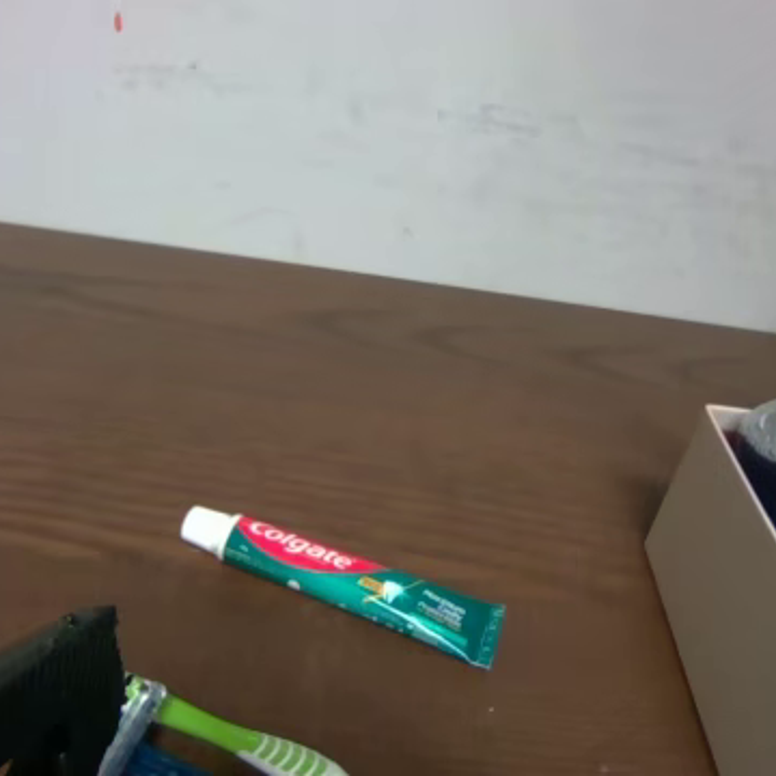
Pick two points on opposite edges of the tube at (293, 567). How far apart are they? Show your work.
True size ≈ 14.6 cm
Opposite edges: (181, 528), (497, 638)
Apparent size = sqrt((497 - 181)^2 + (638 - 528)^2) = 335 px
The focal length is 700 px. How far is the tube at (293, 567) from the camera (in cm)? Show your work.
Distance from the camera = focal length * true size / apparent size = 700 * 14.6 / 335 = 30.5 cm
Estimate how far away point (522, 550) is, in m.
0.355
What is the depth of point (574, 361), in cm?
54.0
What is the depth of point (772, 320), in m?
0.656
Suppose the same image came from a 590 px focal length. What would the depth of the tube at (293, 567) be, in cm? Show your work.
Distance from the camera = focal length * true size / apparent size = 590 * 14.6 / 335 = 25.7 cm
